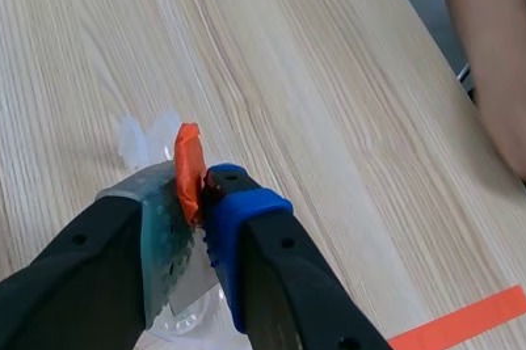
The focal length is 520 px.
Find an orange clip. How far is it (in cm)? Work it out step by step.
Location: (189, 172)
Endpoints: (186, 123), (195, 225)
Apparent size = sqrt((195 - 186)^2 + (225 - 123)^2) = 102 px
True size ≈ 2.4 cm
Depth = focal length * true size / apparent size = 520 * 2.4 / 102 = 12.2 cm
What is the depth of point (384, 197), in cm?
39.2
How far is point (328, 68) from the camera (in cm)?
43.8
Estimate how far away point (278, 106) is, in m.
0.406
